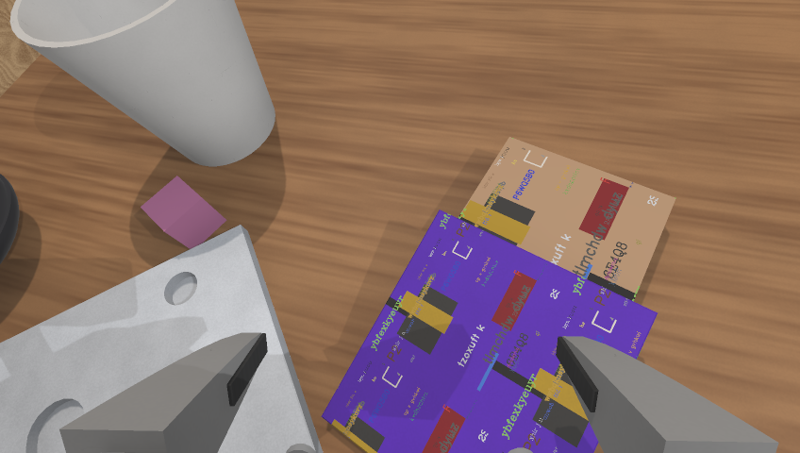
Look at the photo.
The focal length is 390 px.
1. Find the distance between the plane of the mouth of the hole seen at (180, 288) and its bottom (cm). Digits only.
0.6
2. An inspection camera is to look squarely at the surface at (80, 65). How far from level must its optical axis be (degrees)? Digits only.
8
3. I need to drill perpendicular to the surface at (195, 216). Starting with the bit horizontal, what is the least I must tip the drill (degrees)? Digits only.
0
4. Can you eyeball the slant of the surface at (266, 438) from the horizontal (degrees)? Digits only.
0
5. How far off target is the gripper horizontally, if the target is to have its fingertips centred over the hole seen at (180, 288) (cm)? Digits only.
12.0
